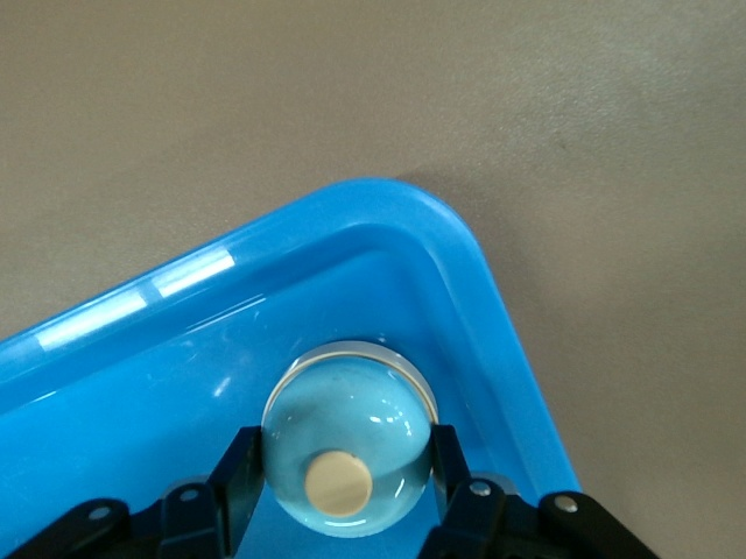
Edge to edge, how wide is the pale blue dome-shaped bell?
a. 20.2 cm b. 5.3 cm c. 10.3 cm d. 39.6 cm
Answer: b
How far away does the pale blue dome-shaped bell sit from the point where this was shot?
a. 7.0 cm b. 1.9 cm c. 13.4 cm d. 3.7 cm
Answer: c
